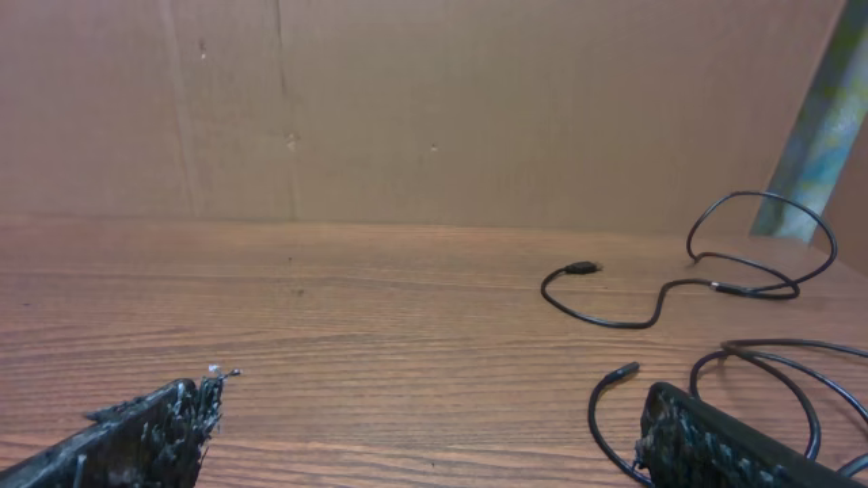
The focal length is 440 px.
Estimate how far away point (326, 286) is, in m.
0.478
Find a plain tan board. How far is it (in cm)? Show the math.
Position in the image: (579, 114)
Edge pixels: (296, 115), (794, 115)
Span in the image = 794 − 296 = 498 px
True span ≈ 64.6 cm
Distance from the camera = focal length × true span ÷ span in the image = 440 × 64.6 ÷ 498 = 57.1 cm
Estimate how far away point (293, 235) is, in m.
0.593
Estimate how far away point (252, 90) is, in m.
0.562
